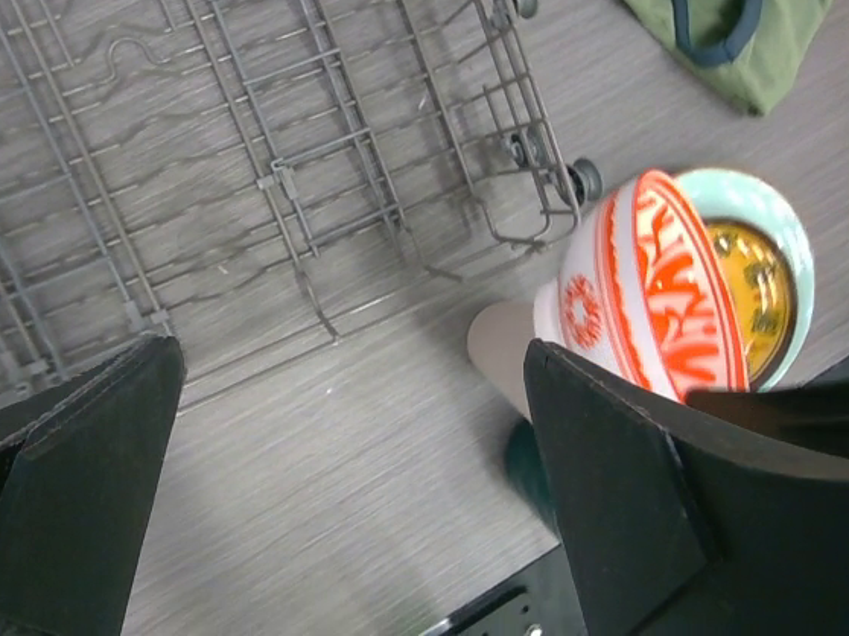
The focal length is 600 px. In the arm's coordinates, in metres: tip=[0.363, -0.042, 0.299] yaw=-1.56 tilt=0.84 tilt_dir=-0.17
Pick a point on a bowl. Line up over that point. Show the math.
Bowl: pixel (726, 195)
Going straight down, the gripper lands at: (277, 278)
Offset right in the image ≈ 0.345 m
Offset up in the image ≈ 0.062 m
Image right, in the arm's axes = (cos(yaw), sin(yaw)) = (cos(-1.56), sin(-1.56)) = (0.011, -1.000)
Image up, in the arm's axes = (-sin(yaw), cos(yaw)) = (1.000, 0.011)
Move = offset right × image right + offset up × image up = 0.345 × (0.011, -1.000) + 0.062 × (1.000, 0.011) = (0.066, -0.344) m
New position = tip + move = (0.363, -0.042) + (0.066, -0.344) = (0.429, -0.386) m
Length of the move = √(0.066² + (-0.344)²) = 0.350 m
Lined up before the move (within 0.02 m)? 0.350 ≥ 0.02, so no
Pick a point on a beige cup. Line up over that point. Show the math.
Beige cup: pixel (501, 332)
Going straight down, the gripper lands at: (277, 278)
Offset right in the image ≈ 0.142 m
Offset up in the image ≈ -0.034 m
Image right, in the arm's axes = (cos(yaw), sin(yaw)) = (cos(-1.56), sin(-1.56)) = (0.011, -1.000)
Image up, in the arm's axes = (-sin(yaw), cos(yaw)) = (1.000, 0.011)
Move = offset right × image right + offset up × image up = 0.142 × (0.011, -1.000) + (-0.034) × (1.000, 0.011) = (-0.032, -0.142) m
New position = tip + move = (0.363, -0.042) + (-0.032, -0.142) = (0.331, -0.184) m
Length of the move = √((-0.032)² + (-0.142)²) = 0.146 m
Lined up before the move (within 0.02 m)? 0.146 ≥ 0.02, so no
